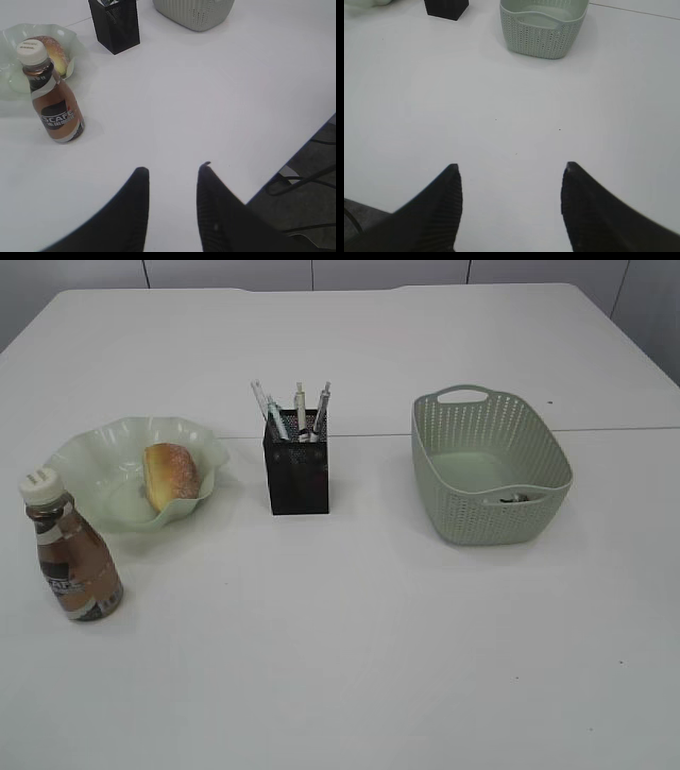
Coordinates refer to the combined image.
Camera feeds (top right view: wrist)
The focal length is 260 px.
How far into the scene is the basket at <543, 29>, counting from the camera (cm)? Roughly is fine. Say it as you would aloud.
Forty-three centimetres.
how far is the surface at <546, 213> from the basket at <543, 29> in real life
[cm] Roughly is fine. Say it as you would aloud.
Twenty-nine centimetres.
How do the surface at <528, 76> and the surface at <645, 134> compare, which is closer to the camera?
The surface at <645, 134>.
